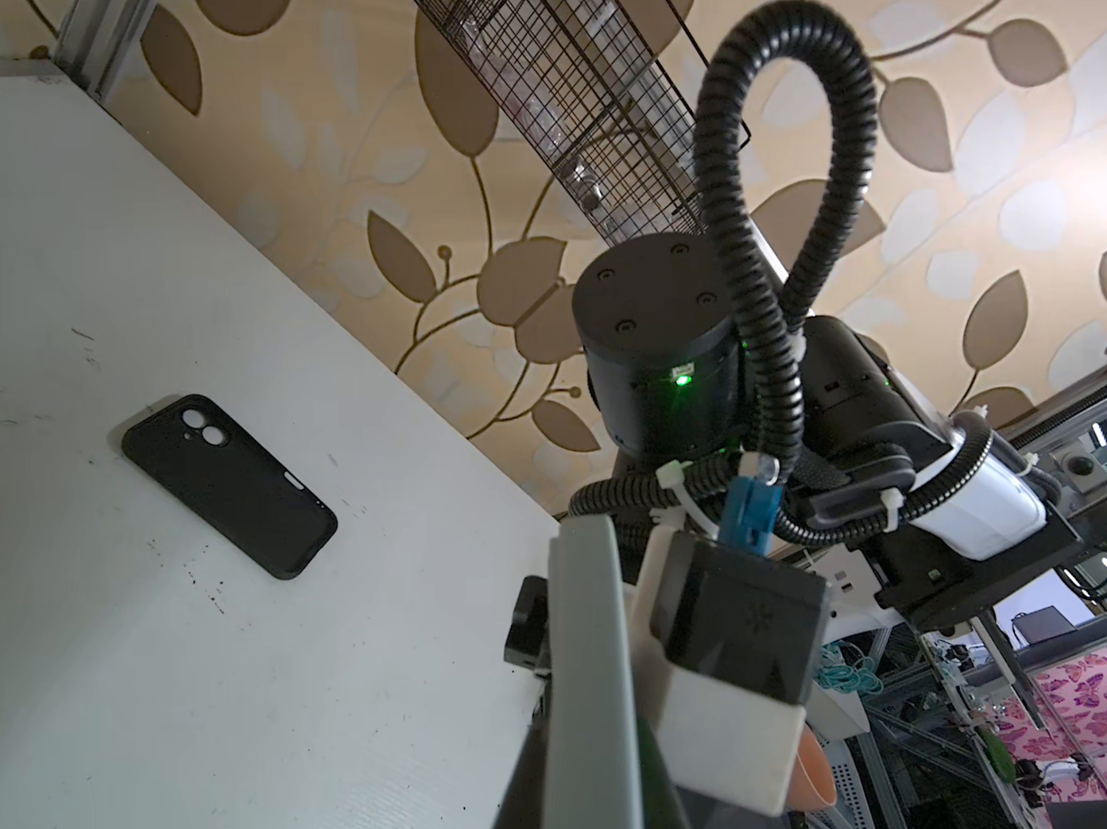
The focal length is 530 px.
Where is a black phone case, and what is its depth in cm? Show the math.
Position in the image: (230, 480)
Edges: (201, 517), (261, 445)
Size in pixels = √((261 − 201)² + (517 − 445)²) = 94 px
Actual size ≈ 7.3 cm
Depth = focal length × actual size ÷ size in pixels = 530 × 7.3 ÷ 94 = 41.2 cm
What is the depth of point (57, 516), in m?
0.324
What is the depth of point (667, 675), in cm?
10.3
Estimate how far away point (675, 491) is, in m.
0.196
